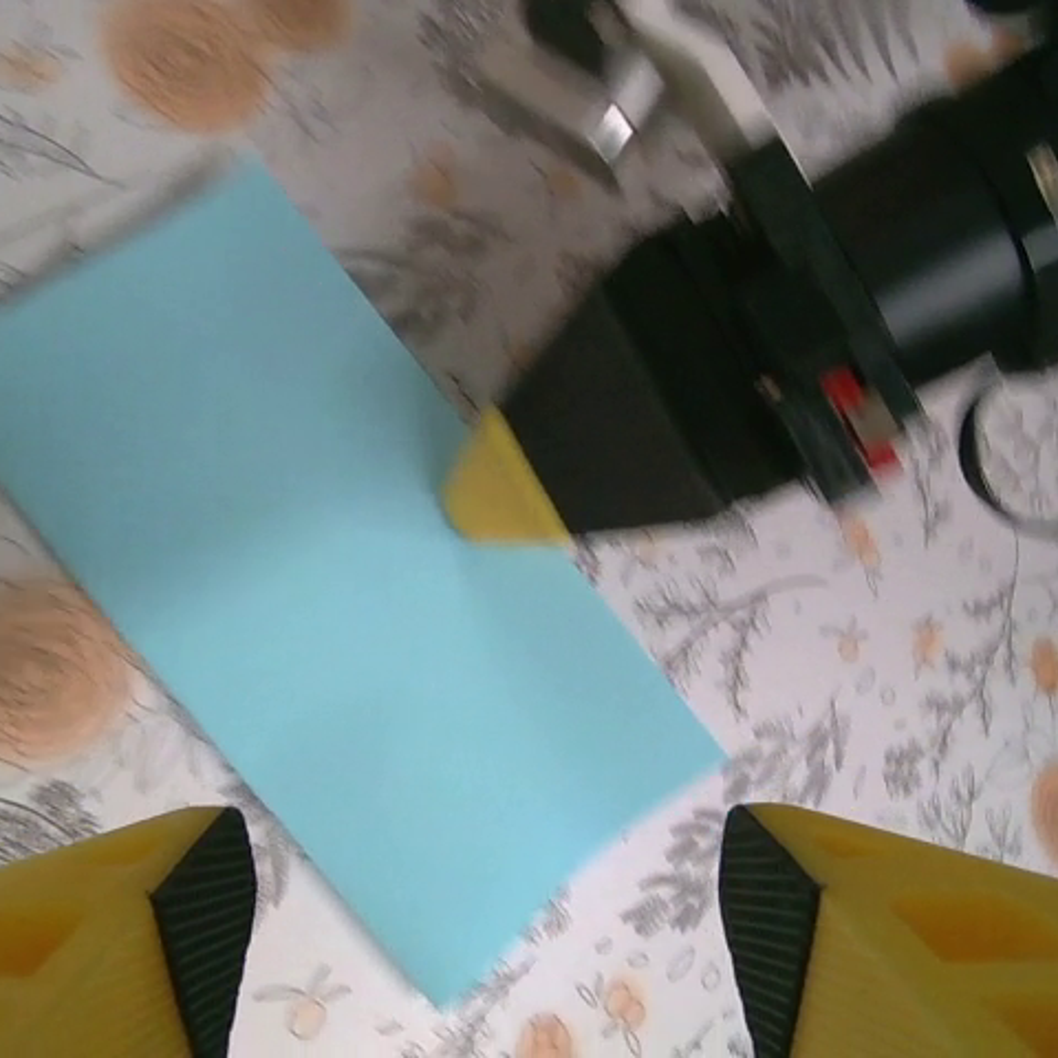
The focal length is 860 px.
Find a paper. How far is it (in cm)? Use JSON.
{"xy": [309, 574], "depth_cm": 22.4}
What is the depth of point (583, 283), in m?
0.283
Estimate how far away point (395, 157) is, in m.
0.263
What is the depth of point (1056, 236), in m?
0.160
